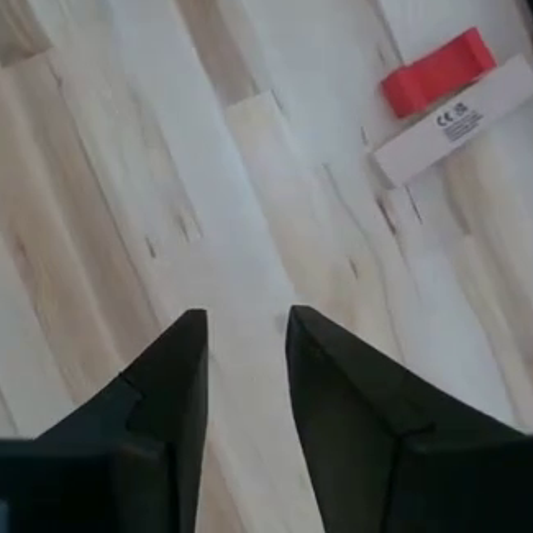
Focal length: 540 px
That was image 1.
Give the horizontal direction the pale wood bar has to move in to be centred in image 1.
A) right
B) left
B) left
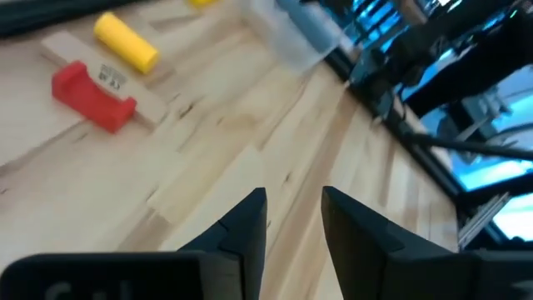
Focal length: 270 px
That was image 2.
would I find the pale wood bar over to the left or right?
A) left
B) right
A) left
